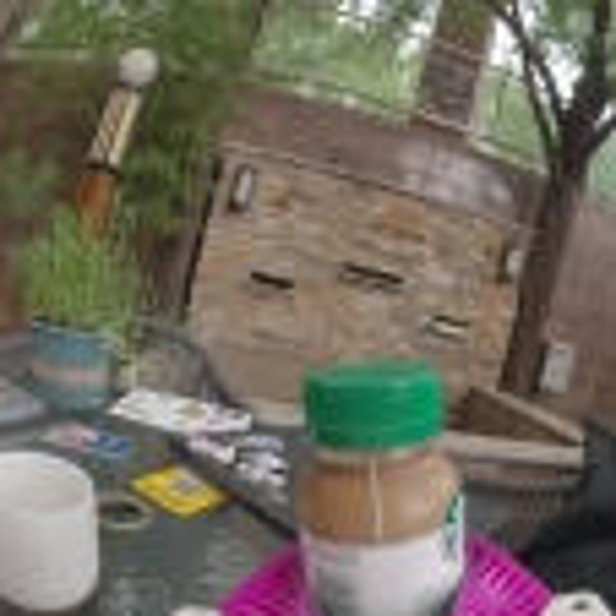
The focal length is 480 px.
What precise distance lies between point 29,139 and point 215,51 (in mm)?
1495

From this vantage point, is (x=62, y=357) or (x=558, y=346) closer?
(x=62, y=357)

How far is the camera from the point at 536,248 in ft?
11.645

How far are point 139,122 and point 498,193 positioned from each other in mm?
2766

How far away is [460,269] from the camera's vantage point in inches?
138.85

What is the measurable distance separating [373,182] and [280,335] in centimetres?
129.5

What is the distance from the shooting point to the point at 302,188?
131.78 inches

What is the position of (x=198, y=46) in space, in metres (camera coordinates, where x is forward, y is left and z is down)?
(2.775, 0.783, -1.739)

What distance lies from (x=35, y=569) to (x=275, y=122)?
346.4cm

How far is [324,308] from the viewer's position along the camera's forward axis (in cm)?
342.1

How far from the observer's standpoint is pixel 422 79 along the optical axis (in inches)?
138.05

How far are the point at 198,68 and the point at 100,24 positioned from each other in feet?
3.291

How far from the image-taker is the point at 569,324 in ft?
12.132

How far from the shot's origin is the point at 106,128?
235.0 cm

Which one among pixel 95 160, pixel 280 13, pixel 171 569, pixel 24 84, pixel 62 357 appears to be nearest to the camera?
pixel 171 569

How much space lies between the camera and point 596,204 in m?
3.651

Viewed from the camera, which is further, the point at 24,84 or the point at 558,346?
the point at 558,346

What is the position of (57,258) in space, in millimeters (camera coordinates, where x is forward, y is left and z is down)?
(591, 349, -73)

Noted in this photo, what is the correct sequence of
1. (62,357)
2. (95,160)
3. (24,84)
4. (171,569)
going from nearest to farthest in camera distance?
(171,569)
(62,357)
(95,160)
(24,84)

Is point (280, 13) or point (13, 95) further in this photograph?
point (280, 13)

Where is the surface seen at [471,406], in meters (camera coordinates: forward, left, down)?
(3.559, -1.280, 0.769)

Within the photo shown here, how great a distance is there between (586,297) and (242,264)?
2920 mm

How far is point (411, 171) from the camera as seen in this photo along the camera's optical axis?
11.476 feet
